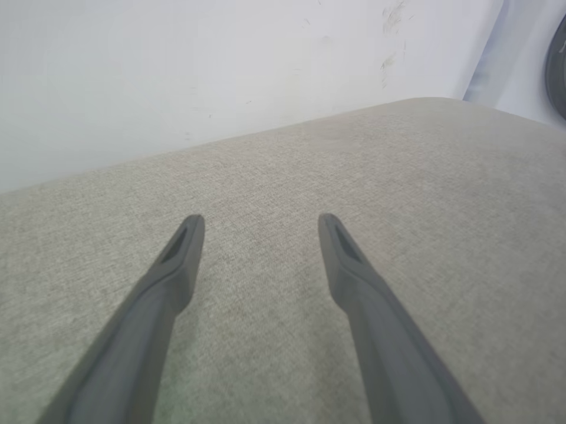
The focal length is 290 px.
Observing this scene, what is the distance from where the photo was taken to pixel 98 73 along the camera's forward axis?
325 mm

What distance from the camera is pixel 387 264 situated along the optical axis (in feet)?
0.510

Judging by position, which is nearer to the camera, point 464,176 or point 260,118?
point 464,176

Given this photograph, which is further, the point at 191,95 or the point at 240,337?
the point at 191,95

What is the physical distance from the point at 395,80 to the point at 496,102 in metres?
0.439

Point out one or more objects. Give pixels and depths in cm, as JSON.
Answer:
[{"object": "white wall", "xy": [132, 77], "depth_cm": 35.0}]

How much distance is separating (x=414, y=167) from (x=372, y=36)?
452 millimetres

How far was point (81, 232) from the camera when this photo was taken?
0.531 feet

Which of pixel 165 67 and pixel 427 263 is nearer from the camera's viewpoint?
pixel 427 263

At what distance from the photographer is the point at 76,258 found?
0.145 meters

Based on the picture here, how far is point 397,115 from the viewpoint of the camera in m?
0.374

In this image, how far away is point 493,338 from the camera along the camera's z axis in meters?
0.127

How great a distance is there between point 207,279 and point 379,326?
0.301 ft

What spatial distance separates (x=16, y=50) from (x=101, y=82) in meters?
0.083

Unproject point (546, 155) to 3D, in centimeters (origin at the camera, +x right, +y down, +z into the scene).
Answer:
(26.8, -5.7, 29.6)

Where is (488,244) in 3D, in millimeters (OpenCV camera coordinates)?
(121, 19, 175)

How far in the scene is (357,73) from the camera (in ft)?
1.961

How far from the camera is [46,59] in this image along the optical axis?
28.8cm
